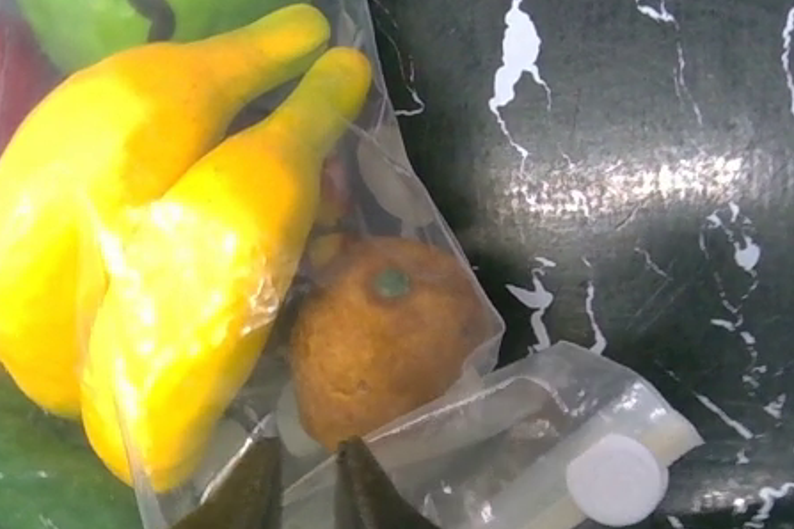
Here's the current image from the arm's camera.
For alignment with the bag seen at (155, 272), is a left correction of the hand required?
Yes
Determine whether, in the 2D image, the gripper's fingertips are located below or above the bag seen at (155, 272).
In the 2D image, the gripper's fingertips are below the bag seen at (155, 272).
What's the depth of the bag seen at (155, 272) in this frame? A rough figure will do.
Looking through the camera, the bag seen at (155, 272) is about 6 inches away.
